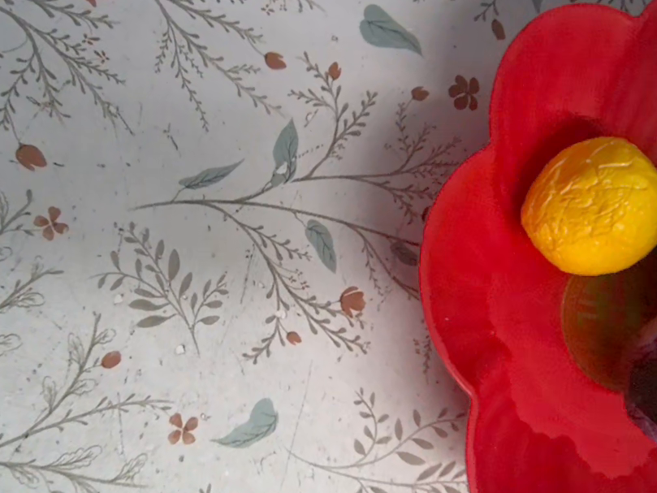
- I need to know which of point 406,7 and point 356,411 is farther from the camera.
- Point 406,7.
- Tell me the distance from the viewpoint to point 157,408.
- Around 8.1 inches.
- Find the distance between point 41,473 and the camera.
- Around 7.4 inches.
- If I'm looking through this camera, how far away is point 386,404?
- Around 9.4 inches.
- Point 41,473 and point 254,320: distance?
- Around 3.9 inches.
